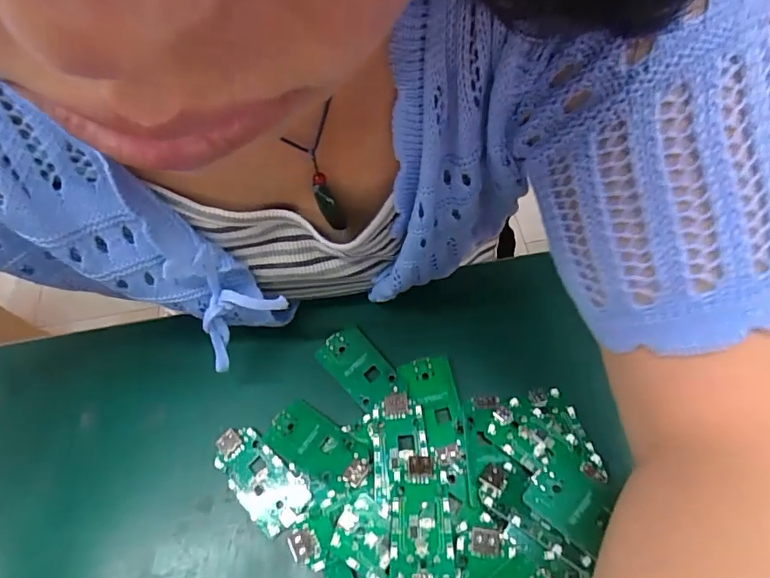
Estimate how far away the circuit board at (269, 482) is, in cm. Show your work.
Opposite edges: (219, 437), (301, 520)
Physical size ≈ 6.6 cm
Size in the image = √((301 - 219)² + (520 - 437)²) = 117 px
Focal length ≈ 500 px
Distance from the camera = focal length · physical size / size in the image = 500 · 6.6 / 117 = 28.2 cm
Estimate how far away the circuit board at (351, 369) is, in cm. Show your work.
Opposite edges: (329, 336), (384, 398)
Physical size ≈ 5.1 cm
Size in the image = √((384 - 329)² + (398 - 336)²) = 83 px
Distance from the camera = focal length · physical size / size in the image = 500 · 5.1 / 83 = 30.7 cm
